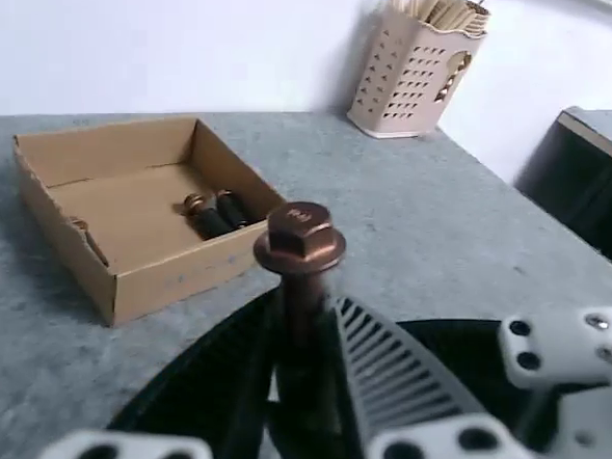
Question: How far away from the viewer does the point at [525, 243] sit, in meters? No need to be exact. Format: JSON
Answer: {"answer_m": 0.60}

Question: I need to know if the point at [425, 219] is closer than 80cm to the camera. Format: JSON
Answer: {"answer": true}

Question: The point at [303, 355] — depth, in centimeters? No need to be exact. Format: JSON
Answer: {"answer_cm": 12}

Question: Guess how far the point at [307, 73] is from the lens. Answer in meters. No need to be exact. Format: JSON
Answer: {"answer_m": 0.65}

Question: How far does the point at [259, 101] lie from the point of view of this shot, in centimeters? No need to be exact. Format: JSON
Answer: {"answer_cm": 64}

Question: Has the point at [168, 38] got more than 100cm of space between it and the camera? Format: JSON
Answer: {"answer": false}

